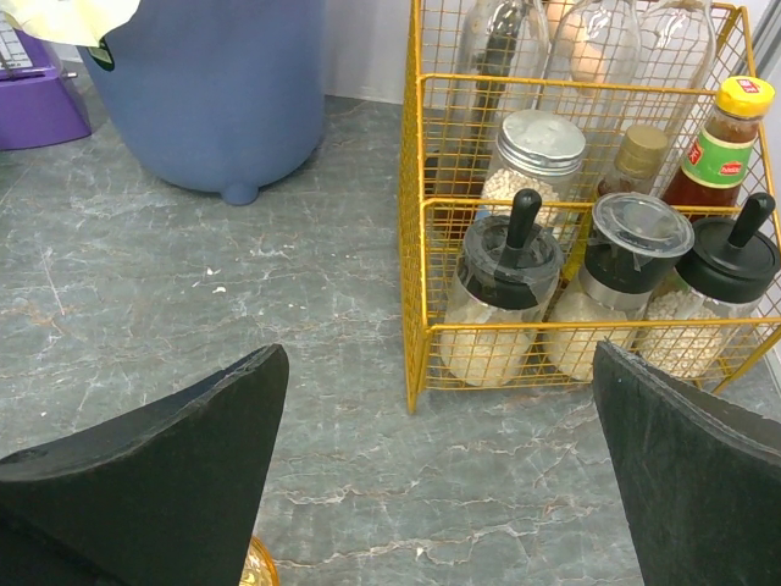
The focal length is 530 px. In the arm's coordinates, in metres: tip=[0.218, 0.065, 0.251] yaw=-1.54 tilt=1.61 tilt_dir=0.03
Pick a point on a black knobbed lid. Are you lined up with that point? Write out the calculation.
Black knobbed lid: pixel (731, 265)
Where the gripper would land if lowered vertically: (401, 575)
Error right in the image: about 0.200 m
Error up in the image: about 0.152 m
Image right, in the arm's axes = (cos(yaw), sin(yaw)) = (cos(-1.54), sin(-1.54)) = (0.031, -1.000)
Image up, in the arm's axes = (-sin(yaw), cos(yaw)) = (1.000, 0.031)
Move = error right * image right + error up * image up = 0.200 * (0.031, -1.000) + 0.152 * (1.000, 0.031) = (0.158, -0.195) m
Goal = tip + move = (0.218, 0.065) + (0.158, -0.195) = (0.376, -0.130) m
Length of the move = sqrt(0.158^2 + (-0.195)^2) = 0.251 m
Lined up (within 0.02 m)? 0.251 >= 0.02, so no
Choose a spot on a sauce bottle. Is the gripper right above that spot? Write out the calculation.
Sauce bottle: pixel (709, 177)
Where the gripper would land if lowered vertically: (401, 575)
Error right in the image: about 0.197 m
Error up in the image: about 0.215 m
Image right, in the arm's axes = (cos(yaw), sin(yaw)) = (cos(-1.54), sin(-1.54)) = (0.031, -1.000)
Image up, in the arm's axes = (-sin(yaw), cos(yaw)) = (1.000, 0.031)
Move = error right * image right + error up * image up = 0.197 * (0.031, -1.000) + 0.215 * (1.000, 0.031) = (0.221, -0.190) m
Goal = tip + move = (0.218, 0.065) + (0.221, -0.190) = (0.439, -0.125) m
Length of the move = sqrt(0.221^2 + (-0.190)^2) = 0.291 m
Lined up (within 0.02 m)? 0.291 >= 0.02, so no
